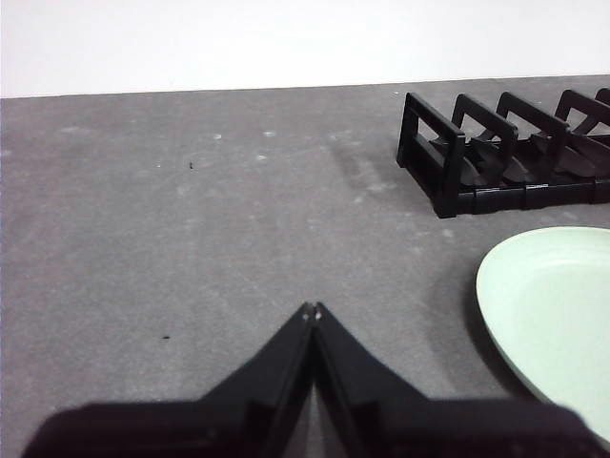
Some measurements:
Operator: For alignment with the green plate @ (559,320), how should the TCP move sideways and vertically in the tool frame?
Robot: 16.0 cm to the right, then 8.2 cm down
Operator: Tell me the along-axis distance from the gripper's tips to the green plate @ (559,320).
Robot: Roughly 12.9 cm
